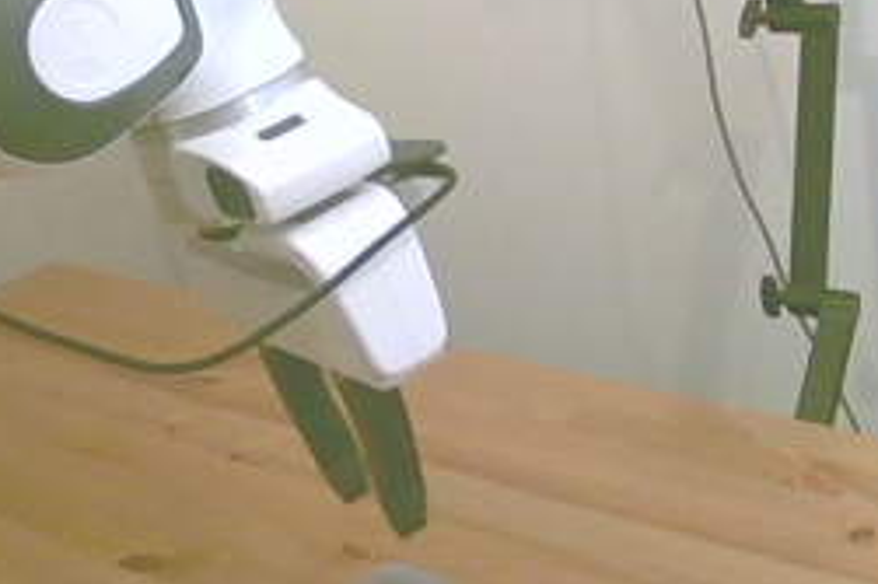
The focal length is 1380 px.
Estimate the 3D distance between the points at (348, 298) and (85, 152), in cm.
11.8
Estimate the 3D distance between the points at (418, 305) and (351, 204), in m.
0.048
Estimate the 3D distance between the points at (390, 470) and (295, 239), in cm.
14.4
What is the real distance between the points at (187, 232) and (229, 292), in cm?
4.1
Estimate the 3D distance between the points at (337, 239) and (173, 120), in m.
0.094
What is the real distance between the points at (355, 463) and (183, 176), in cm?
18.9
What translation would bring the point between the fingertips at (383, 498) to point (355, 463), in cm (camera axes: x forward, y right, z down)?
1.5, -1.2, -1.3
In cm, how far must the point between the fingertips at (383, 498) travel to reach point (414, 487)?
3.2
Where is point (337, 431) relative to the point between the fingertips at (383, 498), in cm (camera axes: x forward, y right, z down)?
1.1, -2.1, -2.9
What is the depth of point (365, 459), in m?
0.631
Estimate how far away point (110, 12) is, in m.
0.527
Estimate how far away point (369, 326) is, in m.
0.546
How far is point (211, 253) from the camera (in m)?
0.679
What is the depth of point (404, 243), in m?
0.555
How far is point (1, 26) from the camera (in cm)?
50.5
